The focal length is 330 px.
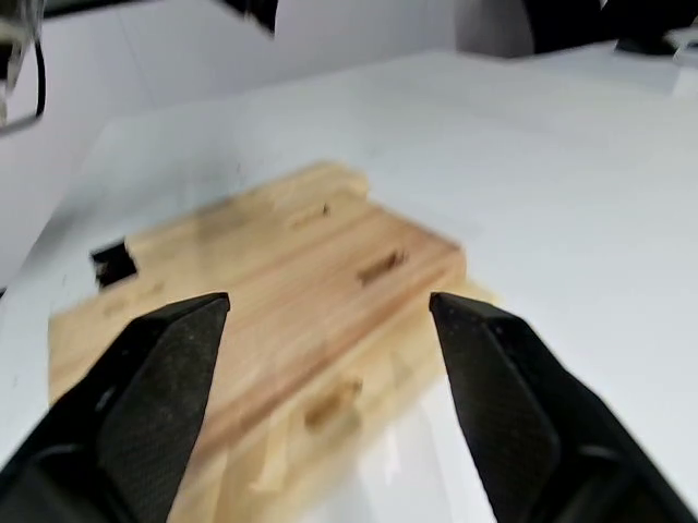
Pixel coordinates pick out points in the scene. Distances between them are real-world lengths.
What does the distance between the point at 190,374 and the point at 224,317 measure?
25 millimetres

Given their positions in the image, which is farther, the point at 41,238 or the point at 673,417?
the point at 41,238

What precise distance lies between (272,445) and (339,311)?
0.233 feet

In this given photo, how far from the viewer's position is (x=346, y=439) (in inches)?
5.31

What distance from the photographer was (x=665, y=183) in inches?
10.93

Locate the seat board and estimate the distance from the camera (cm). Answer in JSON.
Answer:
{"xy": [284, 271], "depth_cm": 20.7}

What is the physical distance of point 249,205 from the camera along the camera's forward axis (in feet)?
0.94

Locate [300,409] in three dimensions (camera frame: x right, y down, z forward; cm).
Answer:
(-1.7, 5.4, 14.0)

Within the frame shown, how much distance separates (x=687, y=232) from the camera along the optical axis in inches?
9.05

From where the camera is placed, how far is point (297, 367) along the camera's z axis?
0.15 metres

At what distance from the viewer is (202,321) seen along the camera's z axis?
8.5cm

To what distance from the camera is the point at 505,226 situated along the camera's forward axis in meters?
0.26

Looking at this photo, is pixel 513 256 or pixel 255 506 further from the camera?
pixel 513 256

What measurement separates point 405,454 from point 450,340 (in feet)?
0.27

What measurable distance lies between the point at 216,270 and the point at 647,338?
24.9 cm

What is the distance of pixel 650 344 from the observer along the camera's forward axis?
0.17m

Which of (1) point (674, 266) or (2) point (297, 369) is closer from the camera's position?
(2) point (297, 369)

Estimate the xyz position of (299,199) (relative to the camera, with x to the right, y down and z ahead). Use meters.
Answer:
(-0.036, -0.069, 0.283)
